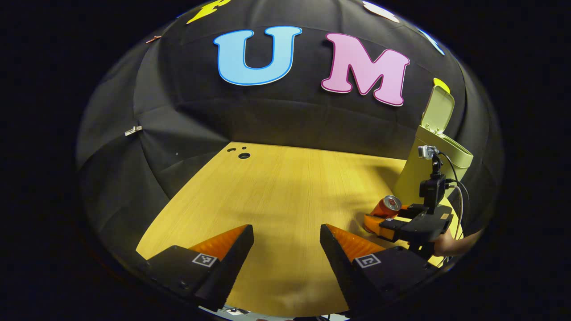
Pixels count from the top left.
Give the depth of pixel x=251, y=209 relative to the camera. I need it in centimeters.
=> Approx. 35.0 centimeters.
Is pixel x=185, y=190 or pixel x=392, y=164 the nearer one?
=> Pixel x=185, y=190.
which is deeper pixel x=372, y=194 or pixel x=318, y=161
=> Pixel x=318, y=161.
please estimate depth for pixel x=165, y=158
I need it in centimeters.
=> Approx. 50.6 centimeters.
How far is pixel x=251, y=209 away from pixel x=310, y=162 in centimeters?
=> Approx. 32.1 centimeters.
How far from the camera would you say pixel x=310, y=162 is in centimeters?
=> Approx. 56.5 centimeters.
